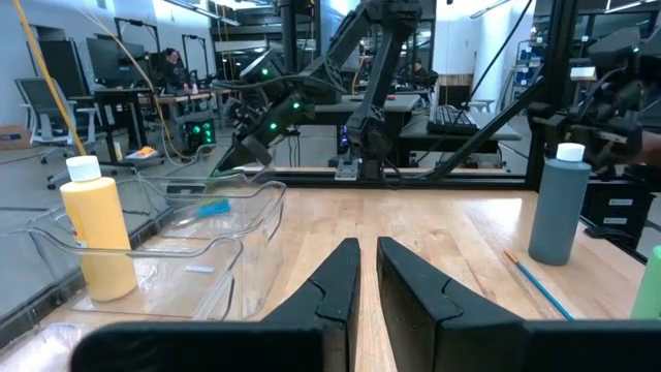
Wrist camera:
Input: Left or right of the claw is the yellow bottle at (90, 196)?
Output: I'd say left.
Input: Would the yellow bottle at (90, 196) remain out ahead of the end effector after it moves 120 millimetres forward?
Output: Yep.
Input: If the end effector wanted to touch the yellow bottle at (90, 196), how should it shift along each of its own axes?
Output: The gripper should go 274 millimetres to the left, 75 millimetres down and 237 millimetres forward.
